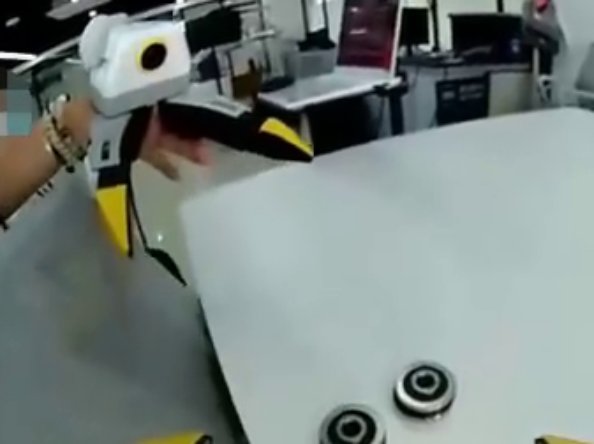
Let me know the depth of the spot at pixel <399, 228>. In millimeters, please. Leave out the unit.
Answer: 437
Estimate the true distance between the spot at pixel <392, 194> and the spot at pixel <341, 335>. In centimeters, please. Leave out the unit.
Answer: 27.3
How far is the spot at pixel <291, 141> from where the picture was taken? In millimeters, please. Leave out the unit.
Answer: 281
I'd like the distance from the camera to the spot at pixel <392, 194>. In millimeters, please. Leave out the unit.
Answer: 518
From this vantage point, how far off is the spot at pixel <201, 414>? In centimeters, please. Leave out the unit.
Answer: 25.5
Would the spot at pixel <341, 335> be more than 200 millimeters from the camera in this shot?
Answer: Yes.
